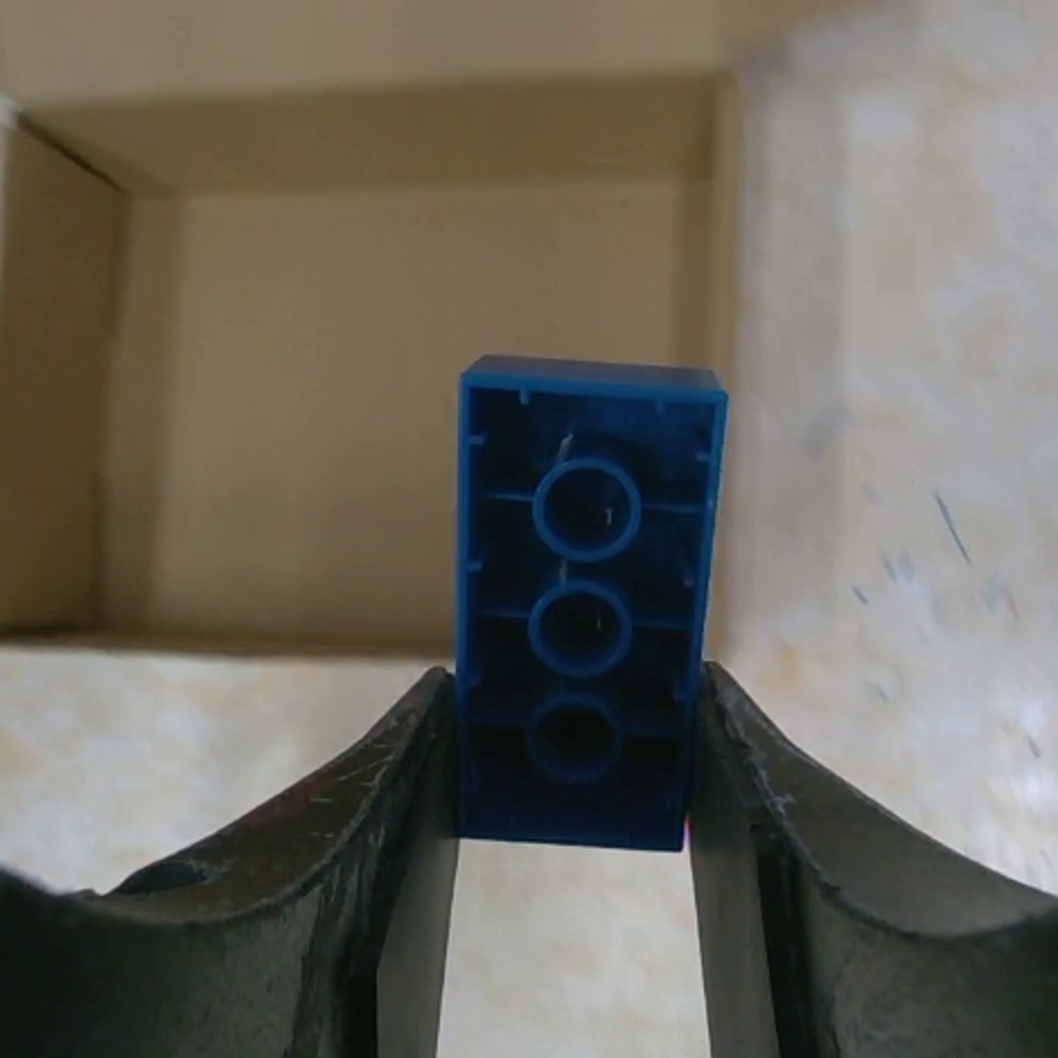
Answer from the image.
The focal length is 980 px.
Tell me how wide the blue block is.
About 32 millimeters.
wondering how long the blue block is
About 65 millimeters.
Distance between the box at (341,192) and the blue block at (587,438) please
About 306 millimeters.
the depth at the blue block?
About 122 millimeters.
